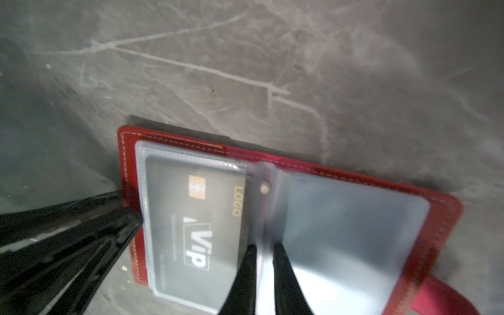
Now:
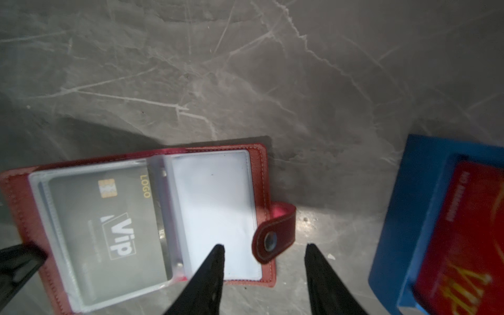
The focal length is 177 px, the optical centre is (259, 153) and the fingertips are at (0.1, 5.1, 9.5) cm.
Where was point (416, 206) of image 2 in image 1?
out of view
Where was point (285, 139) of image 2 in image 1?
[452, 161]
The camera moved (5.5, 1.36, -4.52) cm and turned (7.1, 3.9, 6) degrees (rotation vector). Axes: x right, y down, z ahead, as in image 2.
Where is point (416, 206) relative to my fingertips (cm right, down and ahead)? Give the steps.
In image 1: out of view, so can't triangulate
Depth ≈ 10.5 cm
Right of the camera ≈ 9.3 cm
Down from the camera ≈ 2.9 cm
Offset = (right, down, depth) − fingertips = (9.3, 2.9, 10.5) − (0.1, 5.1, 9.5) = (9.2, -2.2, 1.0) cm
Between the fingers? no
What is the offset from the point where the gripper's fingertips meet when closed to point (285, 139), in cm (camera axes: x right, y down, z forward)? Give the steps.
In image 1: (452, 161)
Lens distortion: small
Without the rotation = (452, 161) rotated by (-7.1, -3.9, -6) degrees = (429, 163)
Shift in x = 429 − 285 = 144 px
Pixels from centre = 429 − 259 = 170 px
Depth = (focal length × move right − pixels from centre × move ahead) / shift = (177 × 5.5 − 170 × (-4.52)) / 144 = (973.5 − (-768.4)) / 144 = 1741.9 / 144 = 12.1 cm
Right of the camera = (x − centre x) × depth / focal length = (285 − 259) × 12.1 / 177 = 1.8 cm
Down from the camera = (y − centre y) × depth / focal length = (139 − 153) × 12.1 / 177 = -1.0 cm
Offset = (right, down, depth) − fingertips = (1.8, -1.0, 12.1) − (0.1, 5.1, 9.5) = (1.7, -6.1, 2.6) cm
Between the fingers? no
